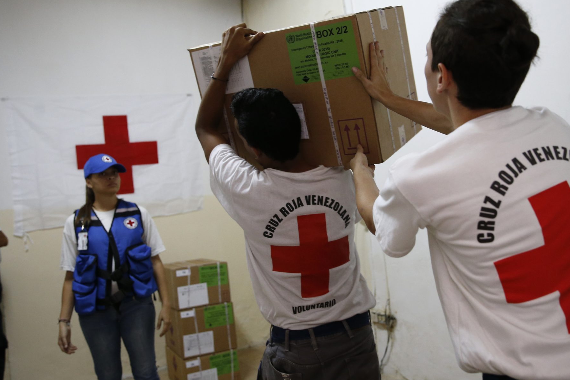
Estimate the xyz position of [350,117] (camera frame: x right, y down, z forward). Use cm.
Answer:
(16, -18, 119)

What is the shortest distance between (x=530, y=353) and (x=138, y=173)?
123 inches

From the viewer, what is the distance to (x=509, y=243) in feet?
2.37

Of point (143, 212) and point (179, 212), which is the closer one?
point (143, 212)

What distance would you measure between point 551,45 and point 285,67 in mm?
1182

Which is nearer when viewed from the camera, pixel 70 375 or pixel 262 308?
pixel 262 308

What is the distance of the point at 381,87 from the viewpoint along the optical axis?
3.70 feet

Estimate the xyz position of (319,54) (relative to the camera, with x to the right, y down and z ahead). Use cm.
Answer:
(8, -32, 115)

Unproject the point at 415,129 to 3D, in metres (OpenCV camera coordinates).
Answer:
(0.34, -0.16, 1.28)

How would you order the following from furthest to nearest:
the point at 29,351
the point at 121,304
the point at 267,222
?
the point at 29,351, the point at 121,304, the point at 267,222

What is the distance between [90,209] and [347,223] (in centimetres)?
138

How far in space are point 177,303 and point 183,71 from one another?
166 cm

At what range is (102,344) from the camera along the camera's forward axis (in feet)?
7.20

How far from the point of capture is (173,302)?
3.13m

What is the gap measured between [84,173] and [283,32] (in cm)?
199

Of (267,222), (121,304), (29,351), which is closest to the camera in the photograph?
(267,222)

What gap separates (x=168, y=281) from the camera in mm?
3185

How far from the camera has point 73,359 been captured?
3.29 metres

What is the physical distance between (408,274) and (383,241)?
74.0 inches

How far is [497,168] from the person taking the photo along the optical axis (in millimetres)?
735

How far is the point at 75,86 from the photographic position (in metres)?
3.39

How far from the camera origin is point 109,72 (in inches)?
137

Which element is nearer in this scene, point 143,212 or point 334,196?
point 334,196
